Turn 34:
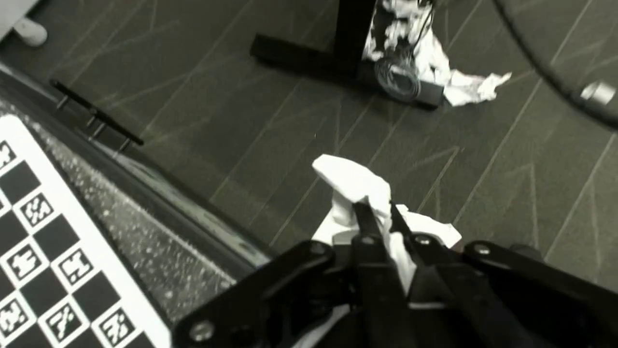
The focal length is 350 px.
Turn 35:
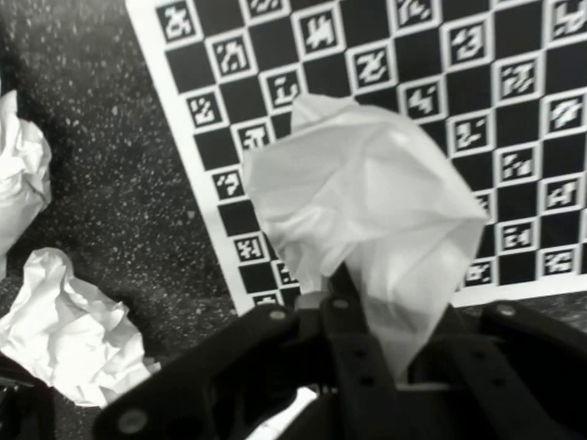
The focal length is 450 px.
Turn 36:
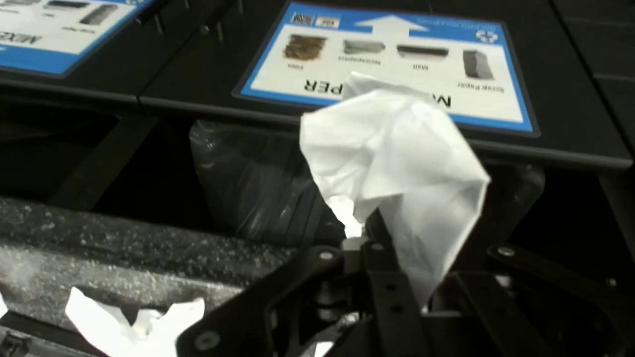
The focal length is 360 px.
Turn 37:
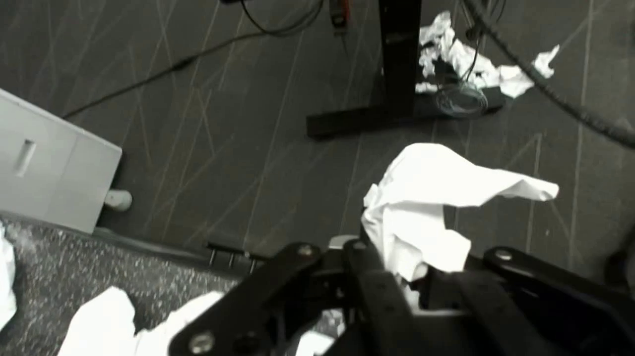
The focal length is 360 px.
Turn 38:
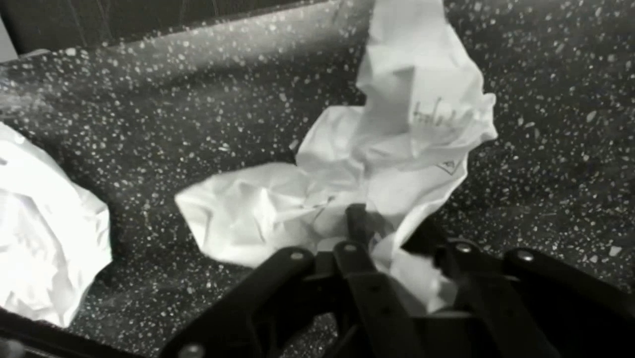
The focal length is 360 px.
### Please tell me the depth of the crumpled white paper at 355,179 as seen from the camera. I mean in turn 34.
6.7 inches

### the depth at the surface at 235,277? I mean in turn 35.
10.3 inches

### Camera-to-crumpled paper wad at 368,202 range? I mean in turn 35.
5.7 inches

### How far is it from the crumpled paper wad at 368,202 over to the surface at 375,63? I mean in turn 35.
3.4 inches

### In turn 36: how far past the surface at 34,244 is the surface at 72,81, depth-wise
5.7 inches

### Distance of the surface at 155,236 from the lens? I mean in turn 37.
51.5 inches

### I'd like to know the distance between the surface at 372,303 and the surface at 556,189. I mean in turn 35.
5.5 inches

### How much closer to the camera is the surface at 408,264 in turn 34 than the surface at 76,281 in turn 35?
5.9 inches

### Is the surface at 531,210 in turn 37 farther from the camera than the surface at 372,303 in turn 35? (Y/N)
Y

